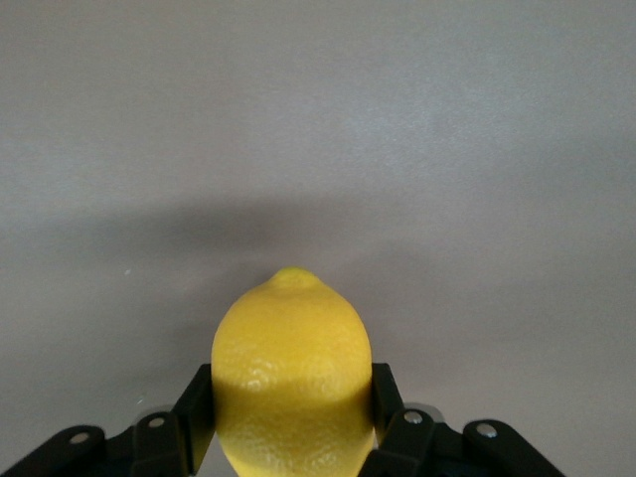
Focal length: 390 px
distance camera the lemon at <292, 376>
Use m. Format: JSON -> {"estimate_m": 0.129}
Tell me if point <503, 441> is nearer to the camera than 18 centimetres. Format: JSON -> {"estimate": true}
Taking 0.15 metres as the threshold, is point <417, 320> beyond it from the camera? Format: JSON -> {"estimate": true}
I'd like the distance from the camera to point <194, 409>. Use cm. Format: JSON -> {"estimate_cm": 12.2}
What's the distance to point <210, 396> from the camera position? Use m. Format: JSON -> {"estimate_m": 0.138}
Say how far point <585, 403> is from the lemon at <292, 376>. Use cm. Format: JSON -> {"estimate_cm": 21.9}
